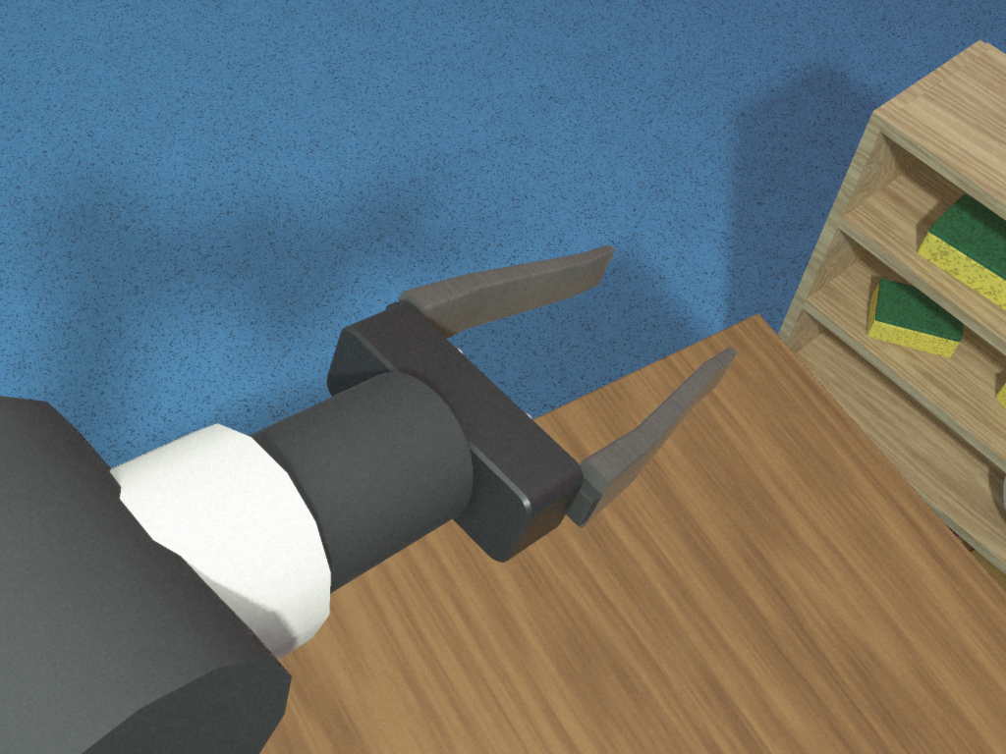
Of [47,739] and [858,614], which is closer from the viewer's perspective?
[47,739]

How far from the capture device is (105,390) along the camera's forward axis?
1.720 metres

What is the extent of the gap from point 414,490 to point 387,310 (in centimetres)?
7.9

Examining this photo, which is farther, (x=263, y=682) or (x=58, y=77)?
(x=58, y=77)

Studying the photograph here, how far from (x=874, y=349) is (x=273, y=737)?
862mm

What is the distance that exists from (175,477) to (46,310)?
1.611 metres

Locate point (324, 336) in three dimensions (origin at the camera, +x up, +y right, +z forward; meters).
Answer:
(0.062, -0.271, 1.803)

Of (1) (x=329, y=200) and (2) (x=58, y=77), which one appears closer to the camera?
(1) (x=329, y=200)

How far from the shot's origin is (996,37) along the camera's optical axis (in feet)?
7.672

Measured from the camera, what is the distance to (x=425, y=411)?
1.192 ft

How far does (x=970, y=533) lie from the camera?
53.06 inches

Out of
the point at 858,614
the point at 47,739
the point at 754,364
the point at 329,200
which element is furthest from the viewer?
the point at 329,200

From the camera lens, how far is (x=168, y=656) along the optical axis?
0.850ft

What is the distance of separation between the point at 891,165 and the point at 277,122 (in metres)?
1.169

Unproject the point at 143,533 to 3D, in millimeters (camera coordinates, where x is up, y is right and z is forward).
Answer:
(-38, -88, 291)

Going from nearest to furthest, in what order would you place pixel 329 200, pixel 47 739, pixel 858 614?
pixel 47 739 → pixel 858 614 → pixel 329 200

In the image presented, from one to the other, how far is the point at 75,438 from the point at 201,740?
0.280 ft

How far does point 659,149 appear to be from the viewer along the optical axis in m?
2.089

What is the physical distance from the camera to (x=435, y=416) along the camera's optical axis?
1.195 ft

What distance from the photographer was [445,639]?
2.440 feet

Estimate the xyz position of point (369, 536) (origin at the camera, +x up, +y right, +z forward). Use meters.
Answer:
(-0.046, -0.038, 0.342)

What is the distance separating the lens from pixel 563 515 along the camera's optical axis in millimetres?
394

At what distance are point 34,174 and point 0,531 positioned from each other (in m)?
1.847
